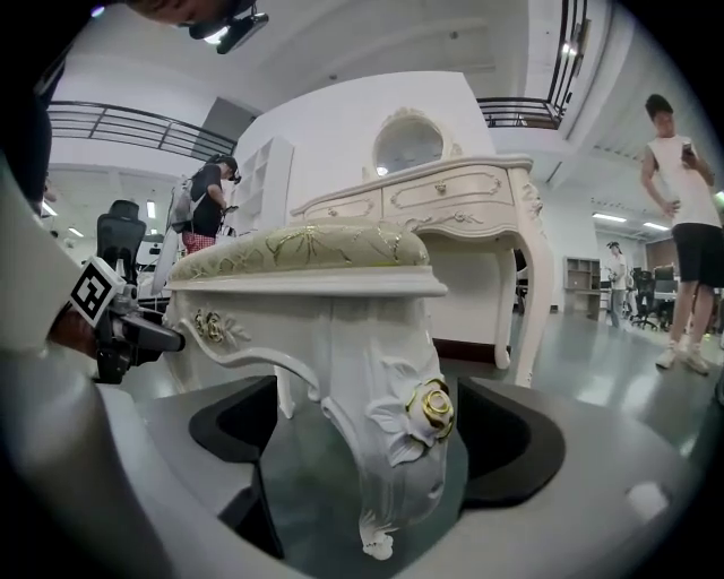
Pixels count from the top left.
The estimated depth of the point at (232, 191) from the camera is 154.7 cm.
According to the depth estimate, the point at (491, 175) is 33.6 cm from the camera.
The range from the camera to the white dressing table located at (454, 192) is 39.3 cm.
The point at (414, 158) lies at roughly 84.1 cm from the camera.
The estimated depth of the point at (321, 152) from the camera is 114.9 cm.
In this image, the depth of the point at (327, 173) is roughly 112.1 cm.
